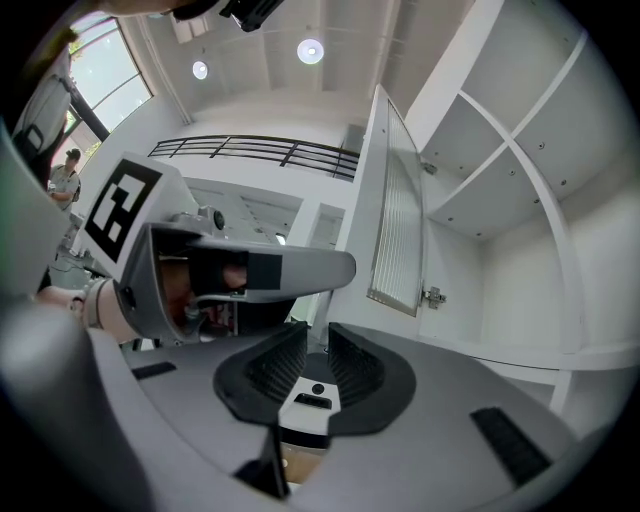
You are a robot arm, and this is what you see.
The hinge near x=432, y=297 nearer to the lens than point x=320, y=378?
Yes.
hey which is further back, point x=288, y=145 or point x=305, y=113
Comparing how far point x=288, y=145 and point x=305, y=113 are from the camera, the farther is point x=305, y=113.
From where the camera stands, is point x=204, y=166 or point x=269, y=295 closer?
Of point x=204, y=166 and point x=269, y=295, nearest the camera position is point x=269, y=295.
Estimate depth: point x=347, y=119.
The depth of point x=347, y=119 is 2.59 m.
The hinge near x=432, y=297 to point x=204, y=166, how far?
A string stretched from the hinge near x=432, y=297 to point x=204, y=166 would measure 3.11 m.
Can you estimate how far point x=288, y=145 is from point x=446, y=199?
The direct distance between point x=446, y=199 and point x=288, y=145 works out to 2.71 m.
